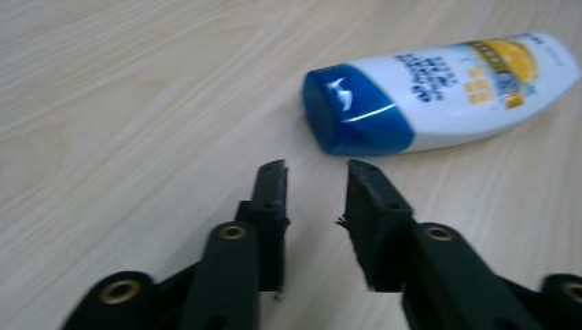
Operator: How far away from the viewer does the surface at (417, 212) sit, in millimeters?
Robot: Approximately 154 millimeters.
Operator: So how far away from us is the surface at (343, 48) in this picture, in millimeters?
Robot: The surface at (343, 48) sits about 212 millimeters away.
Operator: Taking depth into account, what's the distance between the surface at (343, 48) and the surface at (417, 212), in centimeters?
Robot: Just about 12.5 centimeters.
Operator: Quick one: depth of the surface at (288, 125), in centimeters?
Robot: The depth is 17.0 centimeters.
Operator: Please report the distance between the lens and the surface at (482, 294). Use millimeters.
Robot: Roughly 52 millimeters from the viewpoint.
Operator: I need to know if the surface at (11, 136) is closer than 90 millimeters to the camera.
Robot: No
